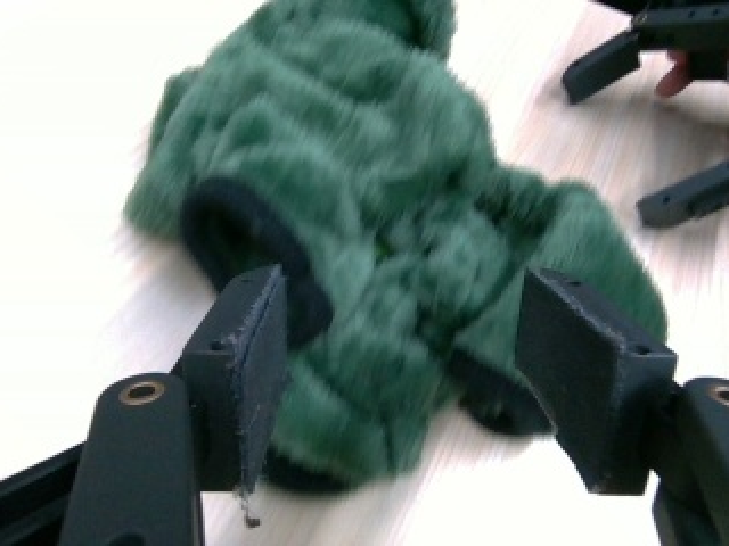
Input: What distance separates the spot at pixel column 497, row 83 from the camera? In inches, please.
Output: about 11.5 in
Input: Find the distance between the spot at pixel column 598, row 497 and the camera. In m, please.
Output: about 0.166 m
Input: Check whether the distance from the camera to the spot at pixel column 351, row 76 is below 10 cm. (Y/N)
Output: N
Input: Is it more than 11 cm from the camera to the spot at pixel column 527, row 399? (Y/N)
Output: Y
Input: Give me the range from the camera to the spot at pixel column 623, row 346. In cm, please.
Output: about 7.1 cm
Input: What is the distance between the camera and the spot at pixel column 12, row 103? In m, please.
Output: about 0.227 m
